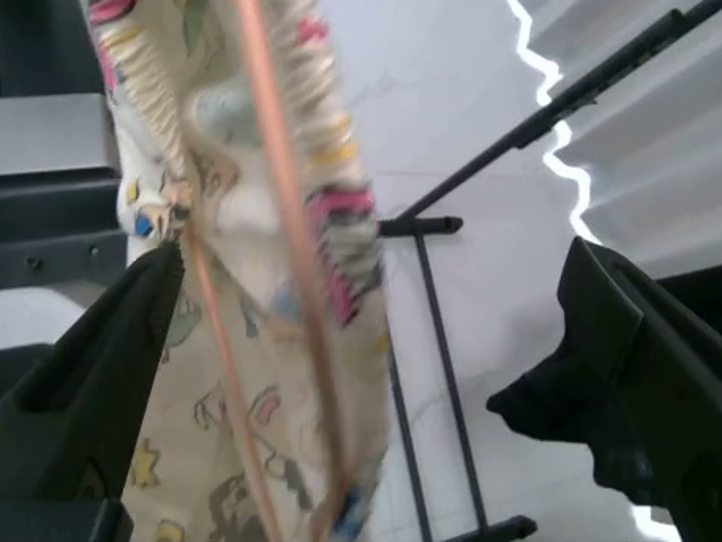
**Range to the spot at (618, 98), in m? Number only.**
1.46

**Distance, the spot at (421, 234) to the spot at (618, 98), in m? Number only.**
0.73

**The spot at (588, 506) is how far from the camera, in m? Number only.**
1.27

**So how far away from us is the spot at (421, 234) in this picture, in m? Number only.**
1.28

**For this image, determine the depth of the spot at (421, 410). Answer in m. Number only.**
1.17

